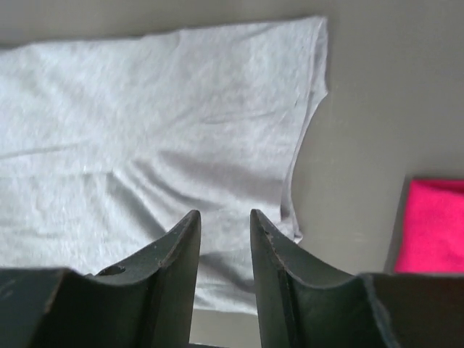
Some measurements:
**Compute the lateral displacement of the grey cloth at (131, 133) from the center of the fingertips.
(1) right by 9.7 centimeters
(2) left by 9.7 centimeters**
2

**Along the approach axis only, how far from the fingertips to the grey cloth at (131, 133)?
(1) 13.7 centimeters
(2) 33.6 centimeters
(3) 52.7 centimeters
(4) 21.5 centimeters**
1

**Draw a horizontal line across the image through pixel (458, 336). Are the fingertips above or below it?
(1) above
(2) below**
1

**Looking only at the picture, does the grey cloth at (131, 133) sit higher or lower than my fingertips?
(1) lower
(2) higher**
2

